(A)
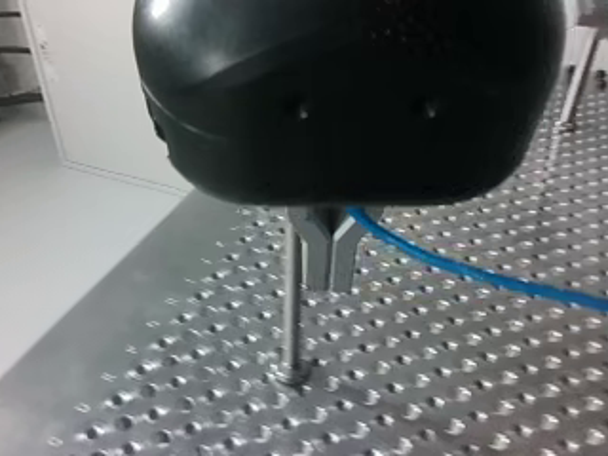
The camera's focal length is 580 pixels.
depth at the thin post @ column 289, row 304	26.5 cm
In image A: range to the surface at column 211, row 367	29.4 cm
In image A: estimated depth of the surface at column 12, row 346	122.9 cm
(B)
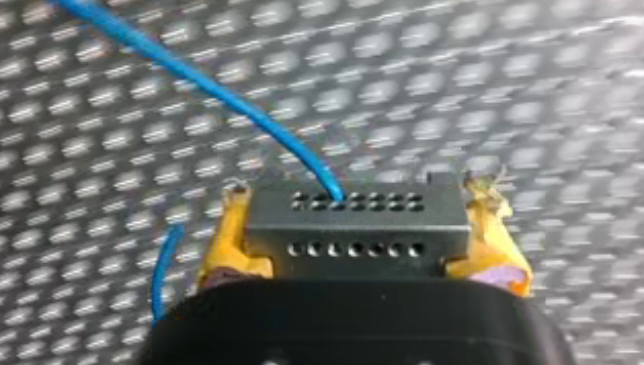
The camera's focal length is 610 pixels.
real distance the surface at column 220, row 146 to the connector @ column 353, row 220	17.3 cm
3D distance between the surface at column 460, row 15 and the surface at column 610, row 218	11.2 cm
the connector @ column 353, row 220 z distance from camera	12.0 cm
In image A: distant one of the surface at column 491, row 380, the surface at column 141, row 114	the surface at column 141, row 114
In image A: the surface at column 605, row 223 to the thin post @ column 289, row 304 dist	27.0 cm
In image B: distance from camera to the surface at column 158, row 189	29.4 cm
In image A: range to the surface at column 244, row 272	35.5 cm
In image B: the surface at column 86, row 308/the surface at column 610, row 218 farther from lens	the surface at column 86, row 308
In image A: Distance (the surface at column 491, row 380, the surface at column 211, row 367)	14.2 cm
